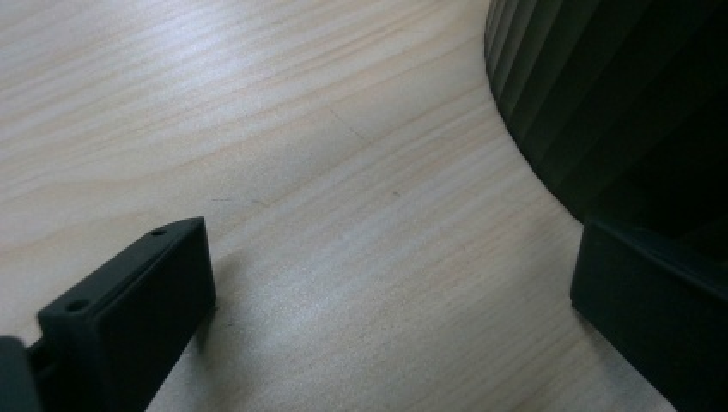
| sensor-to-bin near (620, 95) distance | 7.7 cm |
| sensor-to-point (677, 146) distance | 7.1 cm |
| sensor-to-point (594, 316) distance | 8.1 cm |
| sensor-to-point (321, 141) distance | 12.0 cm |
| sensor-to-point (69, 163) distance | 11.7 cm |
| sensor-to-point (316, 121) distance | 12.4 cm |
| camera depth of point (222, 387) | 8.9 cm |
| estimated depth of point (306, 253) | 10.3 cm |
